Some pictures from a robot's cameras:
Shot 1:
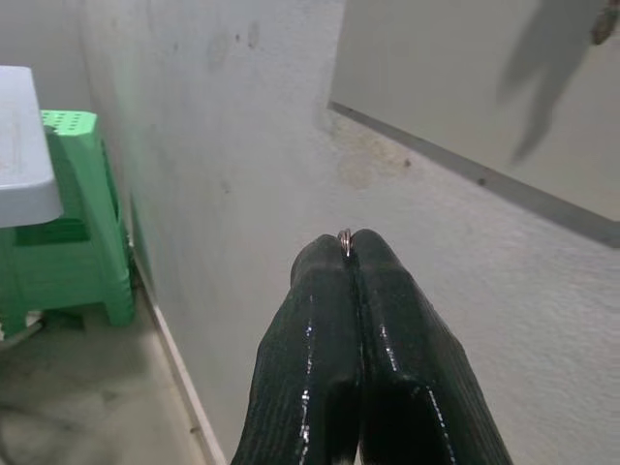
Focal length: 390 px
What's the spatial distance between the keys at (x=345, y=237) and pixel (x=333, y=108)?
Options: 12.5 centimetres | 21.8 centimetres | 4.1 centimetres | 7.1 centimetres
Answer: 21.8 centimetres
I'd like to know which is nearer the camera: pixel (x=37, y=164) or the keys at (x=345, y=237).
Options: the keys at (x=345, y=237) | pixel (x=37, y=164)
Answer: the keys at (x=345, y=237)
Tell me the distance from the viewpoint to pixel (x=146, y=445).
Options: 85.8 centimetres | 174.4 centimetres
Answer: 85.8 centimetres
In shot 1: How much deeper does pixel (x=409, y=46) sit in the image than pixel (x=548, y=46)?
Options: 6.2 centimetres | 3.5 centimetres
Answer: 6.2 centimetres
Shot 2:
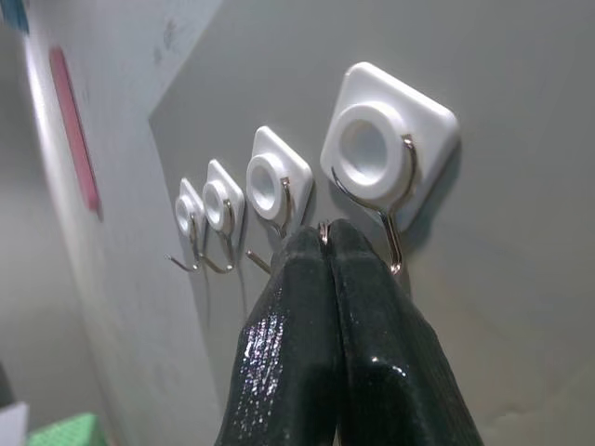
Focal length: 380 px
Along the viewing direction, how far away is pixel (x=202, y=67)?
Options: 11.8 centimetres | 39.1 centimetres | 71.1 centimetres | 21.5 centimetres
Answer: 21.5 centimetres
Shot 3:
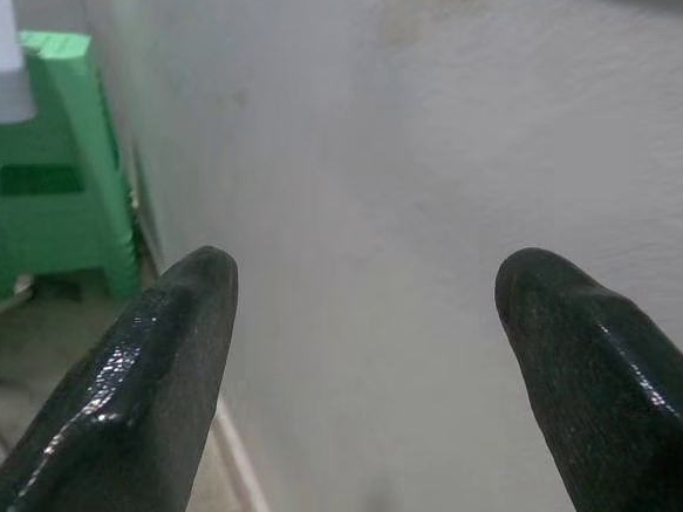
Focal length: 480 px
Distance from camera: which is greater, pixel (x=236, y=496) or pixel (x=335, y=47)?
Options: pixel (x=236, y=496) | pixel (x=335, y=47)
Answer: pixel (x=236, y=496)
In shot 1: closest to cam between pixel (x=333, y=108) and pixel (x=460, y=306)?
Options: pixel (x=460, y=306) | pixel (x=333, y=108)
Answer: pixel (x=460, y=306)
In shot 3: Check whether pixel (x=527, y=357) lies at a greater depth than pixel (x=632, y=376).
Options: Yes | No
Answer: Yes
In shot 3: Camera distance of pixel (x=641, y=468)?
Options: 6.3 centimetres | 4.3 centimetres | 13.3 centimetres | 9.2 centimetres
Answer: 6.3 centimetres
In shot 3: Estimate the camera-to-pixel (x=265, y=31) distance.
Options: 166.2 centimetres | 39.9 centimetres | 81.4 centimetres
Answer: 39.9 centimetres
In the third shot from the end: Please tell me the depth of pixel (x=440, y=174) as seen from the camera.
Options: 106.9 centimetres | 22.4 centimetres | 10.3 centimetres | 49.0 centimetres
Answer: 22.4 centimetres
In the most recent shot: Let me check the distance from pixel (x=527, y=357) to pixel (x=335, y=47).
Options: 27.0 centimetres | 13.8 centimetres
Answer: 27.0 centimetres
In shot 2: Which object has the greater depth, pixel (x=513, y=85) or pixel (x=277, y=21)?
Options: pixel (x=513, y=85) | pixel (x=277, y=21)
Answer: pixel (x=277, y=21)
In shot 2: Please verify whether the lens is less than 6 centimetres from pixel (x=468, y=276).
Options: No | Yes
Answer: No
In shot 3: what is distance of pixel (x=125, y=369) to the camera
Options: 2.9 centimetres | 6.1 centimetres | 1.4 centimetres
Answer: 6.1 centimetres
